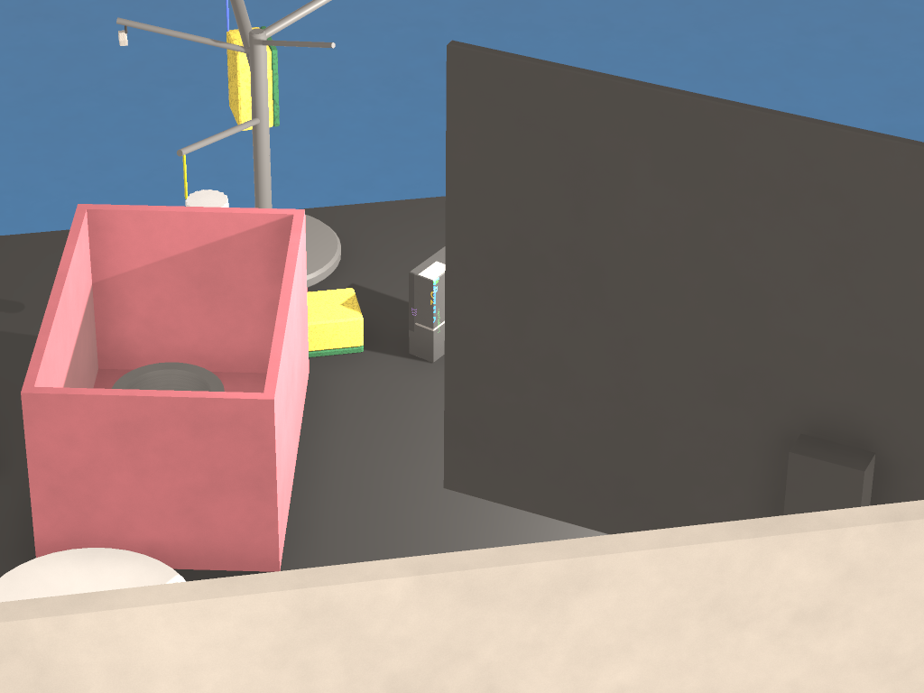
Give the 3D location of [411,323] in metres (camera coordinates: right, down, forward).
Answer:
(-0.047, -0.021, 2.532)

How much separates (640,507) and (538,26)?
115.86 inches

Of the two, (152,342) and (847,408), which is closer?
(847,408)

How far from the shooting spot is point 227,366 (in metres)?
2.515

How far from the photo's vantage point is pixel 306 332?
8.145 ft

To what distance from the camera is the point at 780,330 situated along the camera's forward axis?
192.0 cm

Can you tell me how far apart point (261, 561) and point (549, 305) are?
41.1 centimetres

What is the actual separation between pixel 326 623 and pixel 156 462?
0.519 meters

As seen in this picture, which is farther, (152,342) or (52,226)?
(52,226)

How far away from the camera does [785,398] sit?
6.385ft

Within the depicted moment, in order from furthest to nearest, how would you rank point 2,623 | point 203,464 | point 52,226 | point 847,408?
point 52,226 → point 203,464 → point 847,408 → point 2,623

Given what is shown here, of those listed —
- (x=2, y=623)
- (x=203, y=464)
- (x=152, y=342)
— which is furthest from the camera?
(x=152, y=342)

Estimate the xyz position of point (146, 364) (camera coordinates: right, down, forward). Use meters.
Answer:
(-0.286, 0.016, 2.517)

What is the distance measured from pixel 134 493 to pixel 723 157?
24.48 inches

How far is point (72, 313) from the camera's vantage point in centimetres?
237.0

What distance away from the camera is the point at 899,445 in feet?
6.314

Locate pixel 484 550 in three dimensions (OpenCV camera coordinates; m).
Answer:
(0.014, 0.129, 1.747)

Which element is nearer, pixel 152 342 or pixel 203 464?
pixel 203 464

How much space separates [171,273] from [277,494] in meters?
0.314

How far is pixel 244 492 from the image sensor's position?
2231mm

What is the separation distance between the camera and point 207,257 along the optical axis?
245.3cm

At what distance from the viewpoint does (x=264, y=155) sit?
2625 millimetres

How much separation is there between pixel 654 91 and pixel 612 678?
39.4 centimetres
